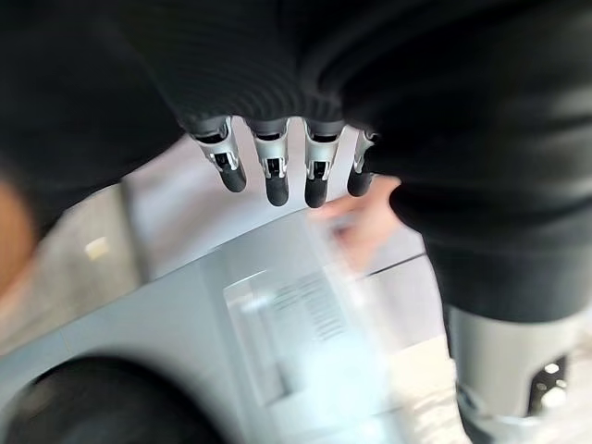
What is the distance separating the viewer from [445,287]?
0.225 feet

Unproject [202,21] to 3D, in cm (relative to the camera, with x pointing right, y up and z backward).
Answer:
(-2.2, 4.8, -6.3)

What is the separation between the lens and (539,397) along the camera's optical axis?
0.066 m

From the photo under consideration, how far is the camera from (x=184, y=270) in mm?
309

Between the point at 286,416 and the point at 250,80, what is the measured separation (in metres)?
0.262

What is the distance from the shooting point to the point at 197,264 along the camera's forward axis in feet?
1.004

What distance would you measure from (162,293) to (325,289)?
0.592ft

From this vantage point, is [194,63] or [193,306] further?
[193,306]

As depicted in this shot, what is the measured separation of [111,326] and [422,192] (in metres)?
0.377

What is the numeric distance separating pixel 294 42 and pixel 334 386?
0.814 ft

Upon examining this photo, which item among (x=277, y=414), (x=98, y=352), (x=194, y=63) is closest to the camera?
(x=194, y=63)

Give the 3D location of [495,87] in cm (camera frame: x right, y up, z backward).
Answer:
(2.9, 2.3, -4.3)

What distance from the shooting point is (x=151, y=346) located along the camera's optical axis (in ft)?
1.009

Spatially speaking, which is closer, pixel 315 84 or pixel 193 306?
pixel 315 84

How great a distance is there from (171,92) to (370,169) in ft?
0.211

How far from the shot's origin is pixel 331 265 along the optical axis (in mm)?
267

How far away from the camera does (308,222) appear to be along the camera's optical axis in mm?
282

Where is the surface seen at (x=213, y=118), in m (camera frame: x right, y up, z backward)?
(-0.033, 0.045, -0.106)

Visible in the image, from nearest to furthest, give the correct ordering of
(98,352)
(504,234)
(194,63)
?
(504,234)
(194,63)
(98,352)

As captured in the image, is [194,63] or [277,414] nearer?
[194,63]

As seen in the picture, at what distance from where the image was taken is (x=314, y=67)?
0.201 feet

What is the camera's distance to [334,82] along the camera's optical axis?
62 millimetres

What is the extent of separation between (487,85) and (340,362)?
0.240 metres
